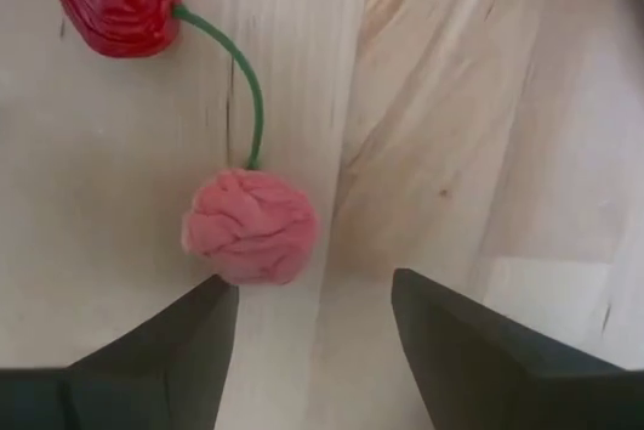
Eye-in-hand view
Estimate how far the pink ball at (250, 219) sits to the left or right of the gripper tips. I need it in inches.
0.7 in to the left or so.
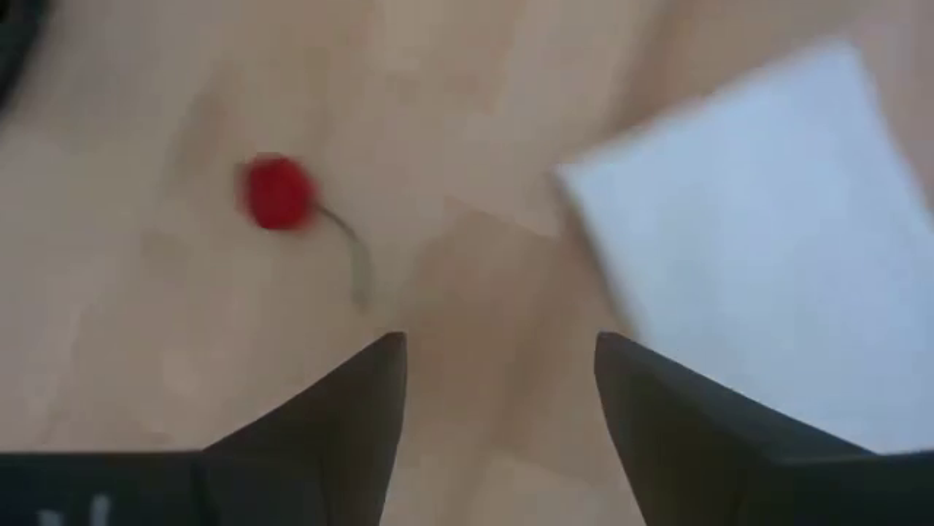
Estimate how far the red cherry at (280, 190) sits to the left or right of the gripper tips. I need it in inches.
2.8 in to the left or so.
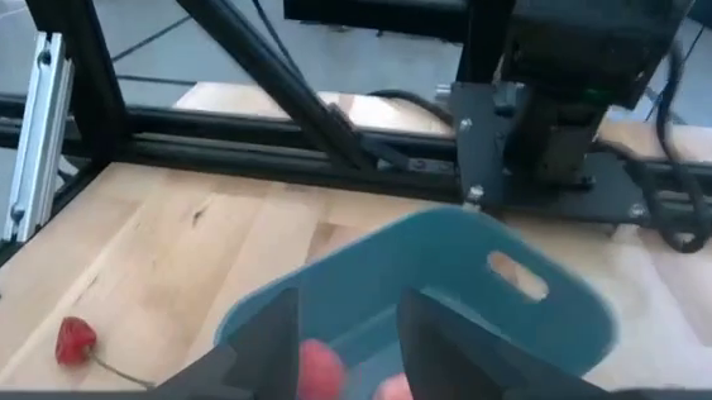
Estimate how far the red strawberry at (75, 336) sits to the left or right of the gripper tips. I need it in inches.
5.5 in to the left or so.
